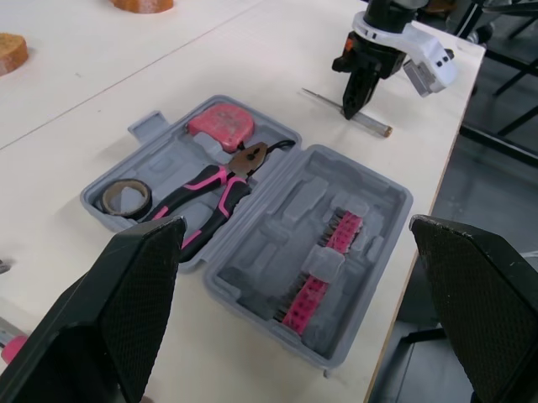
Prompt: What's the grasp width for the dark tape roll located at (113, 189)?
(a) 1.8 in
(b) 1.0 in
(c) 3.0 in
(d) 0.6 in
Response: (a) 1.8 in

Prompt: Find which of the tool case located at (258, 252) and the pliers located at (232, 174) lies farther from the camera.
(a) the tool case
(b) the pliers
Response: (b) the pliers

